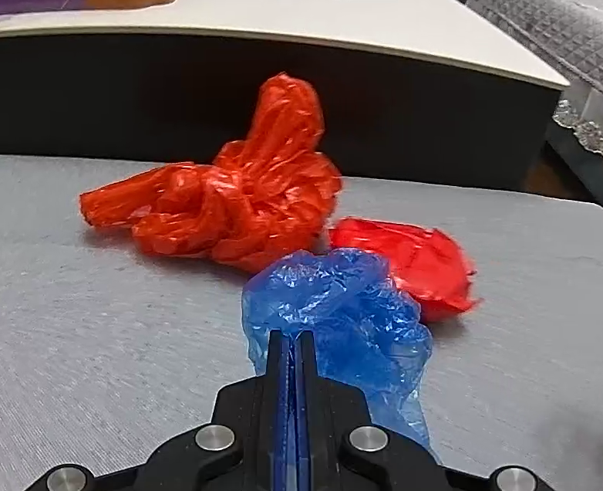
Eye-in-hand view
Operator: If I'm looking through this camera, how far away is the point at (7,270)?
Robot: Approximately 225 mm
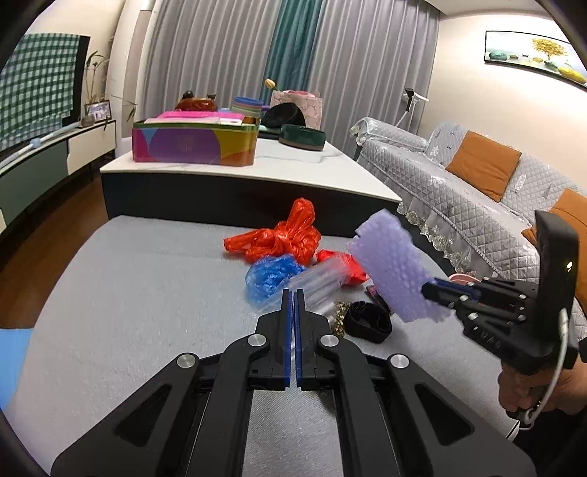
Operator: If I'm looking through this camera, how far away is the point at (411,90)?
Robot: Approximately 1658 mm
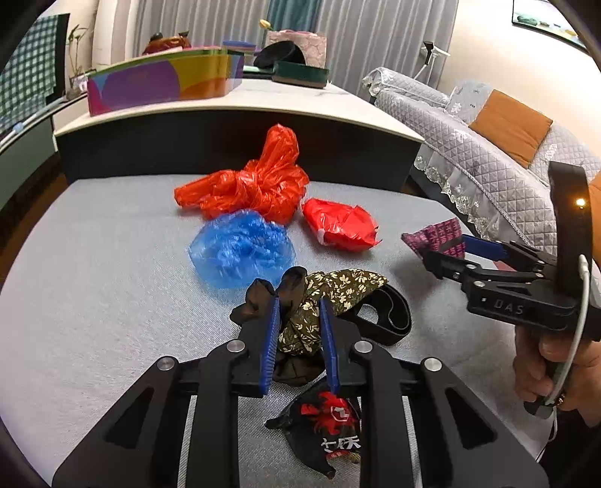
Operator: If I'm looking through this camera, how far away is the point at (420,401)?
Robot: Approximately 55 mm
